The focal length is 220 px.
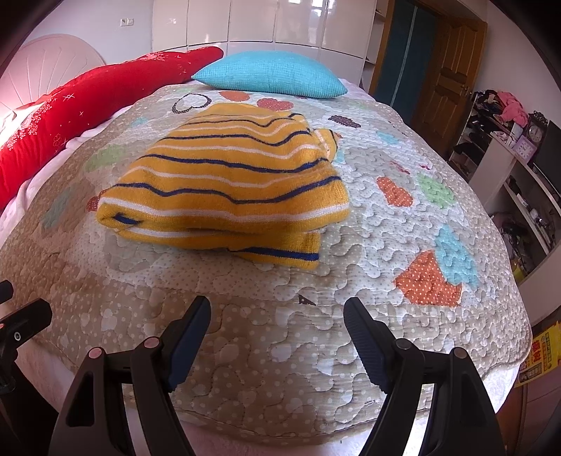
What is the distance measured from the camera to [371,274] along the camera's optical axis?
0.555ft

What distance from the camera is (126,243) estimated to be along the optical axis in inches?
6.59

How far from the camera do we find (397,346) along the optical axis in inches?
2.66

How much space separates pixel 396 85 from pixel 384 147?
118.53 inches

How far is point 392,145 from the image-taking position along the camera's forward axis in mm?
356

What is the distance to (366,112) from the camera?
1.584 feet

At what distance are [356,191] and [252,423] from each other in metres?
0.251

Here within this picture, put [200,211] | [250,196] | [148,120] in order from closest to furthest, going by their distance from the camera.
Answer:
[200,211]
[250,196]
[148,120]

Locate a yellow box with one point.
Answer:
[540, 354]

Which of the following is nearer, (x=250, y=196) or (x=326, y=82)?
(x=250, y=196)

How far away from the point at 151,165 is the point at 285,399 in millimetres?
208

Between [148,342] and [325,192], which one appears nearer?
[148,342]

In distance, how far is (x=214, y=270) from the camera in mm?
160

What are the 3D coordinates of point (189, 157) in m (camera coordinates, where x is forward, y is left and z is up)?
(0.174, 0.080, 0.077)

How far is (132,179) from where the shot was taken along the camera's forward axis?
0.474 feet

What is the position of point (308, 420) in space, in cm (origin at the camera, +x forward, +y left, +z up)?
(10.0, -2.0, -11.3)

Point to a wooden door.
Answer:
(445, 81)

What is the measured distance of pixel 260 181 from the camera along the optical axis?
0.562 feet

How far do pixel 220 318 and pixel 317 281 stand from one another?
78mm
